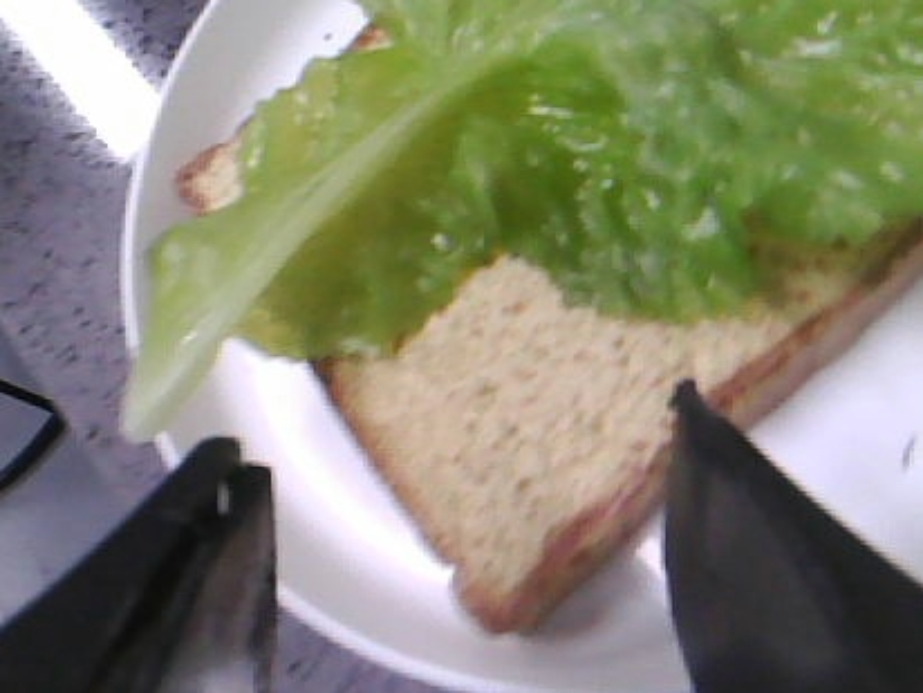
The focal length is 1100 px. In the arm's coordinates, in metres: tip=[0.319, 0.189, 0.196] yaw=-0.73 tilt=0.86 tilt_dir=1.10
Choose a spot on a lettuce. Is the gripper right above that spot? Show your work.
Lettuce: pixel (749, 10)
Spot straight below the gripper: (605, 596)
Offset right in the picture ≈ 0.037 m
Offset up in the picture ≈ 0.086 m
Picture right, in the arm's axes = (cos(yaw), sin(yaw)) = (cos(-0.73), sin(-0.73)) = (0.745, -0.667)
Picture up, in the arm's axes = (-sin(yaw), cos(yaw)) = (0.667, 0.745)
Move = offset right × picture right + offset up × picture up = 0.037 × (0.745, -0.667) + 0.086 × (0.667, 0.745) = (0.085, 0.039) m
Target = tip + move = (0.319, 0.189) + (0.085, 0.039) = (0.404, 0.228) m
Length of the move = √(0.085² + 0.039²) = 0.094 m
Lined up (within 0.02 m)? 0.094 ≥ 0.02, so no
